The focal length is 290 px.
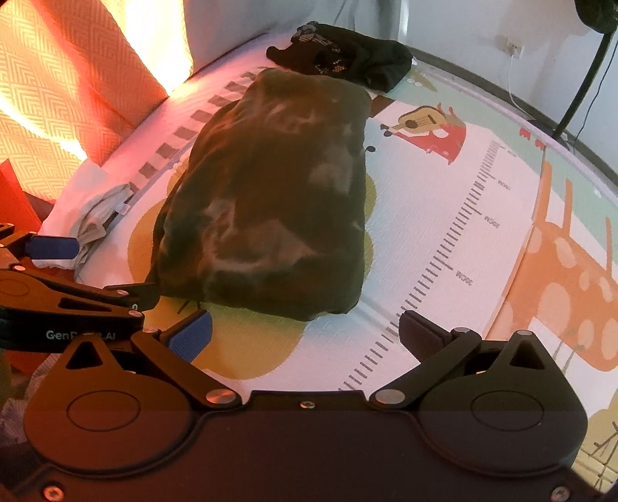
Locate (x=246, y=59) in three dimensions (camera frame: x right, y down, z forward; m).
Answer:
(-0.158, -0.467, 0.575)

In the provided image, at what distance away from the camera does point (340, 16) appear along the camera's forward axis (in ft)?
2.754

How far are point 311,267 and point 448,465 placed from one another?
0.894 feet

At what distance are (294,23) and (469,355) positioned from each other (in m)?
0.972

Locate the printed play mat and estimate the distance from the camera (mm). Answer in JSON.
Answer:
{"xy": [455, 217], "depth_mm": 382}

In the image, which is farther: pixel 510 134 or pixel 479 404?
pixel 510 134

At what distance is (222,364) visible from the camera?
338 mm

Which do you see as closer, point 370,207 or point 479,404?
point 479,404

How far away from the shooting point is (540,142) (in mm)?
450

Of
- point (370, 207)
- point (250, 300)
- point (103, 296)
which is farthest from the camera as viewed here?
point (370, 207)

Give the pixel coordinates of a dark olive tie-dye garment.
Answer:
(271, 201)

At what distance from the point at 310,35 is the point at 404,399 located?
0.705 m

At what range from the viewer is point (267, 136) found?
33.2 cm

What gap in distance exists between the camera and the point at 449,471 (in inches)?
1.37

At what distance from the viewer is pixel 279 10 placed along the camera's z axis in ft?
1.964

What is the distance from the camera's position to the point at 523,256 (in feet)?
1.142

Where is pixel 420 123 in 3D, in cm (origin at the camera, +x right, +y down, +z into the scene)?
(19.6, -23.5, 46.2)

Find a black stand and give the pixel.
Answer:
(586,85)

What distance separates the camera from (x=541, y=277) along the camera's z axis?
33.3 cm

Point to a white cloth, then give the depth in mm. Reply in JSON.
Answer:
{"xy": [93, 217], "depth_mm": 367}

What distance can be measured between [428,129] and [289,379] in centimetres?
46.0

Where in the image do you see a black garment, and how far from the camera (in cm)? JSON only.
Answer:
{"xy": [348, 57], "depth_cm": 48.6}
